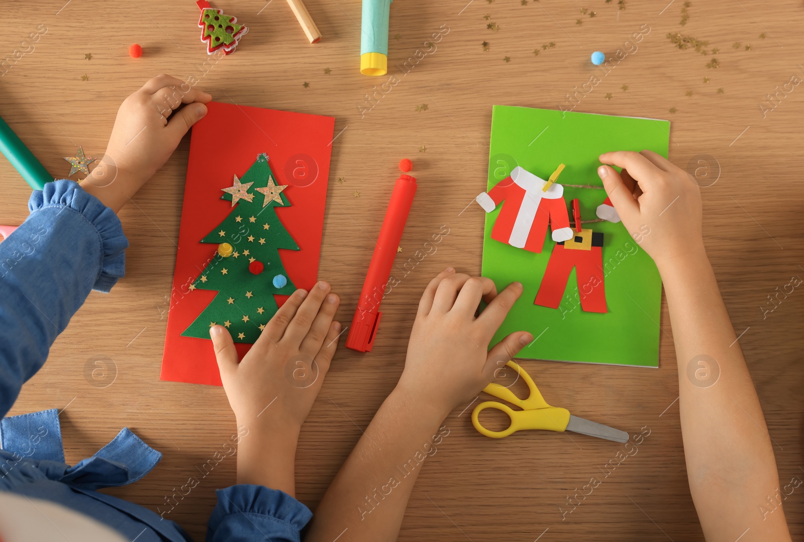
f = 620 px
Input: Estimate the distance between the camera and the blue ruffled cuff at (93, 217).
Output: Roughly 18.5 inches
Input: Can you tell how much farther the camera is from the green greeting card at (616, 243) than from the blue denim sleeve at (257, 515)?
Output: Roughly 2.8 inches
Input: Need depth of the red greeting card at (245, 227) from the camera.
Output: Roughly 20.0 inches
